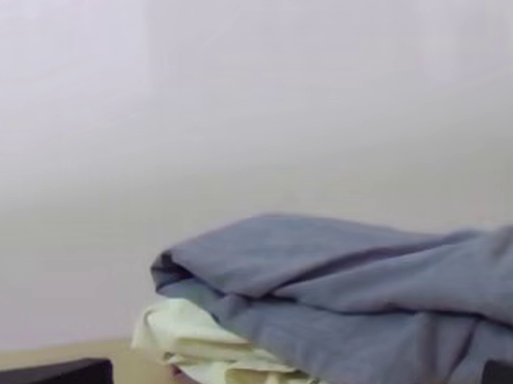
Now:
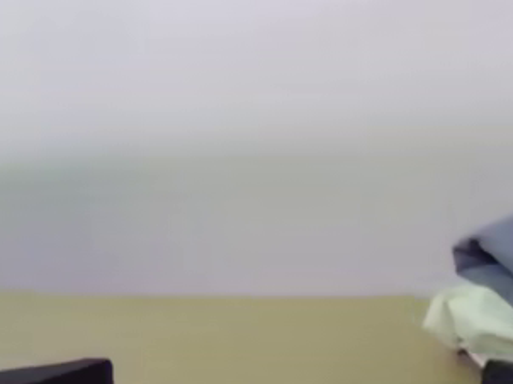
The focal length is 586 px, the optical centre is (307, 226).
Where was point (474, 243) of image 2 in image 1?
[167, 259]
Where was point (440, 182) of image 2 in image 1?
[160, 228]
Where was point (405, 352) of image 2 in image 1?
[127, 380]
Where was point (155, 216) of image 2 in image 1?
out of view
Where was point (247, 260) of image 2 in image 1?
out of view
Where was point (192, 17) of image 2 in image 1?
out of view
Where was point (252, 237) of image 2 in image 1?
out of view
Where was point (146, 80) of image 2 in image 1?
out of view
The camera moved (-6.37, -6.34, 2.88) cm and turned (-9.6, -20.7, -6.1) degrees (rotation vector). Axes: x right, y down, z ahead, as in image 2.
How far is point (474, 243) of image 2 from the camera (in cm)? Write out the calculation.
Match in image 1: (167, 259)
Lens distortion: too large to triangulate
Estimated depth ≈ 40.3 cm
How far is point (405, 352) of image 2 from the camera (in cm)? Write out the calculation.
Match in image 1: (127, 380)
Lens distortion: too large to triangulate
Estimated depth ≈ 46.3 cm
